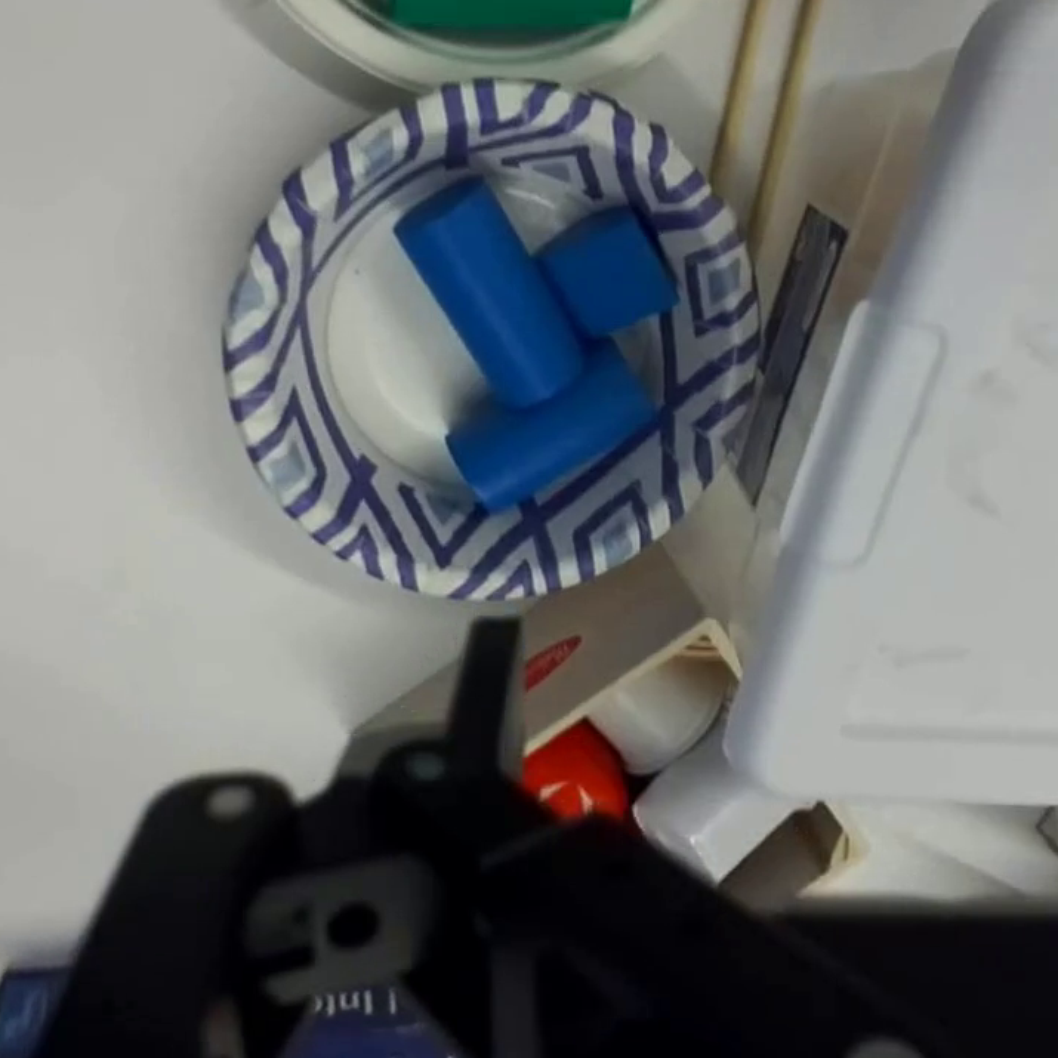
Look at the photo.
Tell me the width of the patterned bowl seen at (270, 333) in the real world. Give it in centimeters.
About 14.7 centimeters
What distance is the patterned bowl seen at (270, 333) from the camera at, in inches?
About 11.0 inches
